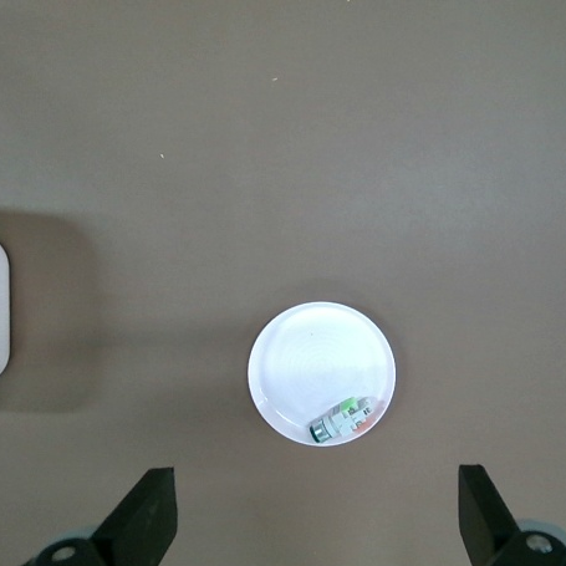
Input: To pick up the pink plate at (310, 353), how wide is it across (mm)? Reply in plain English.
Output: In reality, the pink plate at (310, 353) is 187 millimetres wide.
